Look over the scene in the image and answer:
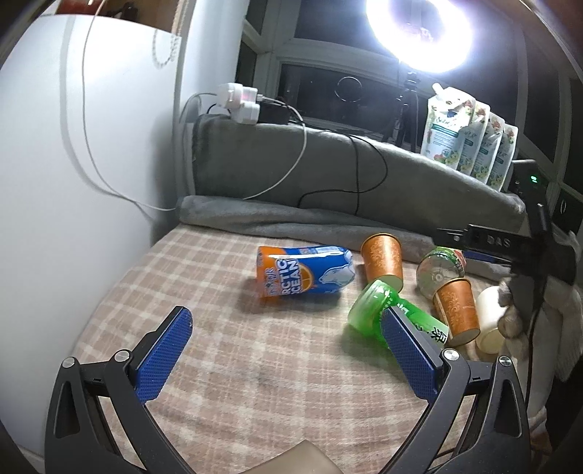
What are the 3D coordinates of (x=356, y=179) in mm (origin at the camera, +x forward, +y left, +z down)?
(388, -126, -115)

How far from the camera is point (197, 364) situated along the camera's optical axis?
192 millimetres

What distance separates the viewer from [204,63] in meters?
0.378

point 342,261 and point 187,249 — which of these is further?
point 187,249

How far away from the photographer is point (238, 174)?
16.49 inches

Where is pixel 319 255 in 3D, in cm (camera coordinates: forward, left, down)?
(28.0, -4.0, 1.5)

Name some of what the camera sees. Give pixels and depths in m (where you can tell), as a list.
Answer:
- rolled grey blanket (291, 219): 0.409 m
- green bottle (369, 309): 0.226 m
- crushed grapefruit-label bottle (440, 268): 0.291 m
- white wall (73, 182)
- white cup (489, 321)

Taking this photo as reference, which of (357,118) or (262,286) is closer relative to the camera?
(262,286)

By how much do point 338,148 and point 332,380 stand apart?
1.171 feet

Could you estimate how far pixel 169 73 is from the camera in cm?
29.5

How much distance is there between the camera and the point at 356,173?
0.373 metres

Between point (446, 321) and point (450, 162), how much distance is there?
409 millimetres

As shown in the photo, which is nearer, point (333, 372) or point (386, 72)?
point (333, 372)

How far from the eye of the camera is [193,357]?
19.8 centimetres

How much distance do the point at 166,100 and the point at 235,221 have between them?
289mm

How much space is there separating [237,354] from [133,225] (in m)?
0.302

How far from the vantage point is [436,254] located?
299 millimetres

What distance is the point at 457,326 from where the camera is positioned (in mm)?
222
